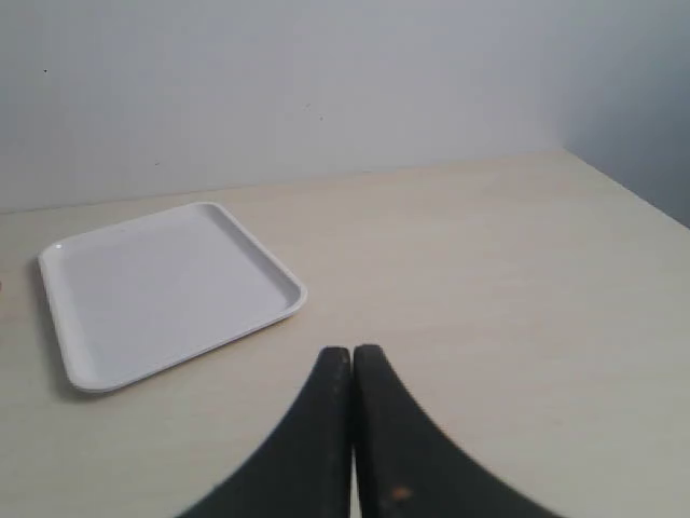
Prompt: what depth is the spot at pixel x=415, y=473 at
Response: Approx. 2.7 in

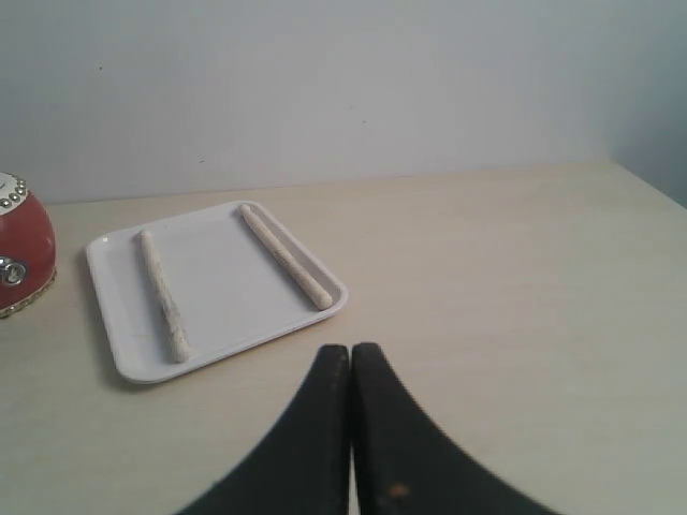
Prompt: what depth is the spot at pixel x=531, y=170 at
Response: Approx. 28.8 in

